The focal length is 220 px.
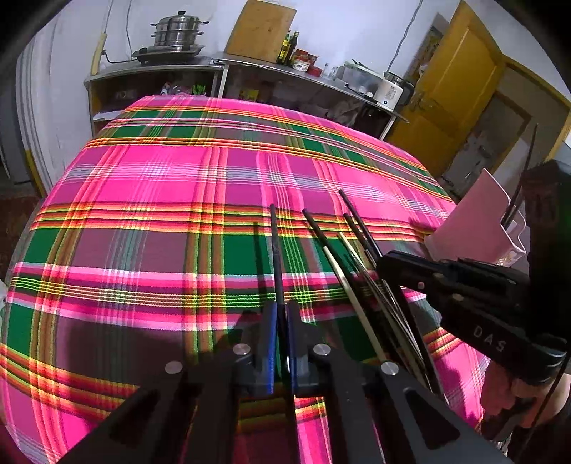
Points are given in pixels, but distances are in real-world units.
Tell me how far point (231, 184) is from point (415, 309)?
0.222 m

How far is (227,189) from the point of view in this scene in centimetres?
20.0

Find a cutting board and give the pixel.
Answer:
[260,30]

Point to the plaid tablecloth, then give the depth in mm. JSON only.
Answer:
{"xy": [160, 199], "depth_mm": 169}

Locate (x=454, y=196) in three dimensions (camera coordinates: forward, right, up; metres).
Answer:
(2.813, 2.929, 0.915)

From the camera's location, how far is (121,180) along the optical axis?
16.7 cm

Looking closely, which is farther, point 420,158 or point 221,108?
point 420,158

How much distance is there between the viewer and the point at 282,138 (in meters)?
0.300

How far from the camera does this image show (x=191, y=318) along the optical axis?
125 mm

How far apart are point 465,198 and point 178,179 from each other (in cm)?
33.2

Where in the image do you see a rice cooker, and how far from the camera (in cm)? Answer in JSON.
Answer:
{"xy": [388, 91], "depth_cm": 90.6}

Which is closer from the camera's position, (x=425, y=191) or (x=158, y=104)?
(x=158, y=104)

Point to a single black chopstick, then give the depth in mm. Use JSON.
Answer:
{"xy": [275, 250], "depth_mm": 172}

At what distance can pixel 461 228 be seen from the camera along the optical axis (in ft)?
0.679

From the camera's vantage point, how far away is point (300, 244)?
0.188m

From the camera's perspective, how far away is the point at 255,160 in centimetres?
24.4

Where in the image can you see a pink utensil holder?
[474, 213]

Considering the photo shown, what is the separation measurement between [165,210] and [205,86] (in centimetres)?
104.3

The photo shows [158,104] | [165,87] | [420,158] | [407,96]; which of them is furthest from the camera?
[420,158]

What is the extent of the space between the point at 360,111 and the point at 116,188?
1.651 m

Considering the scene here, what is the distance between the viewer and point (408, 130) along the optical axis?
120.8 centimetres

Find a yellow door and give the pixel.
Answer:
[460,82]

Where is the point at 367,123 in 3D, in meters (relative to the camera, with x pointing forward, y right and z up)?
(1.368, 0.635, 0.954)
